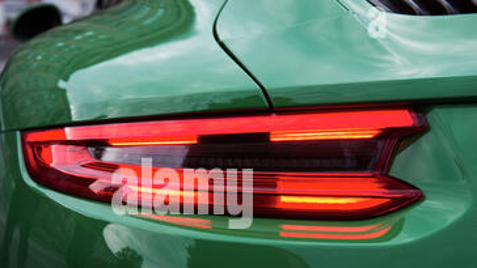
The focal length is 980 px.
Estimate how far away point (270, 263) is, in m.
1.074
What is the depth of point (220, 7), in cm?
114.4
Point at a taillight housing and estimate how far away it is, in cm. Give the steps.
Position in the image: (239, 143)
Edges: (26, 158), (419, 194)
Apparent size = √((419 − 26)² + (194 − 158)²) = 395 px
Physical size ≈ 44.0 cm
Depth = focal length × physical size ÷ apparent size = 980 × 44.0 ÷ 395 = 109.2 cm
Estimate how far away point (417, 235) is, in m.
1.067
